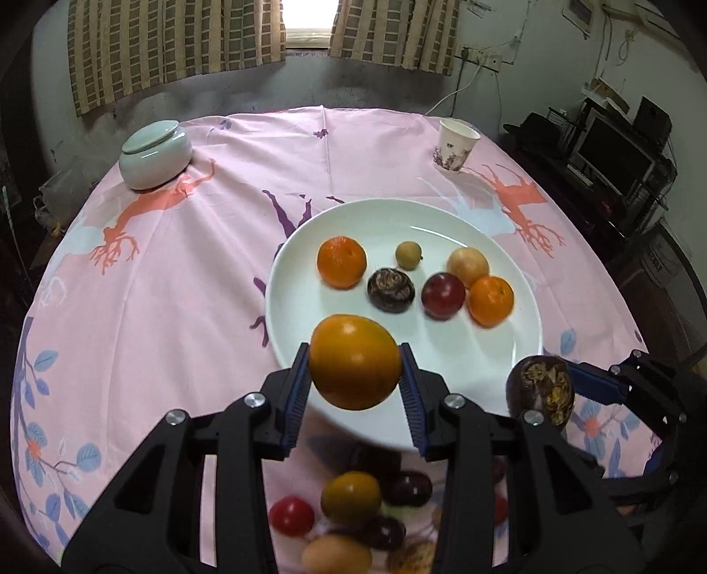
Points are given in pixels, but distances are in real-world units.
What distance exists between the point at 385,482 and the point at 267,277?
0.205 meters

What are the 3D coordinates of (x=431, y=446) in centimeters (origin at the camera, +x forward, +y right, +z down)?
(6.3, 2.2, 4.6)

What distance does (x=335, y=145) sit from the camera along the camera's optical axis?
0.430 m

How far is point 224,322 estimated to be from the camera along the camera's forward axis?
0.222 meters

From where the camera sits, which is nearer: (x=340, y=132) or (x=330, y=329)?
(x=330, y=329)

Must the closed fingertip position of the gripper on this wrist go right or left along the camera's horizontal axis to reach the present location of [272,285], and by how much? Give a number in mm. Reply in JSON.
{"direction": "left", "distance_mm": 64}

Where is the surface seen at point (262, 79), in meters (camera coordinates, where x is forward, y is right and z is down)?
(0.772, -0.342, -0.754)

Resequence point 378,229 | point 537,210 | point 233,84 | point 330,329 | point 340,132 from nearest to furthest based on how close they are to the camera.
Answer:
point 330,329 → point 378,229 → point 537,210 → point 340,132 → point 233,84

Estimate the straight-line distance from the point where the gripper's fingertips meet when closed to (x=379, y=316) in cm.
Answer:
10.9

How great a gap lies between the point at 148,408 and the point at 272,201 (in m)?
0.268

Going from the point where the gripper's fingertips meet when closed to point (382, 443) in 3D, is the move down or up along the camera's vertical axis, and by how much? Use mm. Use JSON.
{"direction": "down", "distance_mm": 68}

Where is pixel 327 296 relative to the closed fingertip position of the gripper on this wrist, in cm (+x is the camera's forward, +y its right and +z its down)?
(11.1, -2.3, -2.0)

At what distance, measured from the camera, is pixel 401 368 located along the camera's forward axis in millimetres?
106

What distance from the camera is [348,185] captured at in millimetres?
366

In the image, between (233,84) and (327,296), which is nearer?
(327,296)

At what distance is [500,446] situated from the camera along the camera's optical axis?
6.2 centimetres

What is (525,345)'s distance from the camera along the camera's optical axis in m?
0.213

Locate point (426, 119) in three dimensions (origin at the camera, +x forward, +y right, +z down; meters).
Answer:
(0.564, 0.179, -0.394)

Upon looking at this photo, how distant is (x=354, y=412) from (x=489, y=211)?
337 mm

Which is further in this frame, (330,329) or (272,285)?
(272,285)

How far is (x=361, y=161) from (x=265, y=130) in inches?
8.41

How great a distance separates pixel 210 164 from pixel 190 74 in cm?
64.6

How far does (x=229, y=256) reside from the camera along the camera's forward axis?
26.0 centimetres

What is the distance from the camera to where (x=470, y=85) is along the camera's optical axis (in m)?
0.888

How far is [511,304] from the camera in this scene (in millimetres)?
219

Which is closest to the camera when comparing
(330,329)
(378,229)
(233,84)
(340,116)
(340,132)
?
(330,329)

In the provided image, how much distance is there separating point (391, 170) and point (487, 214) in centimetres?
16.3
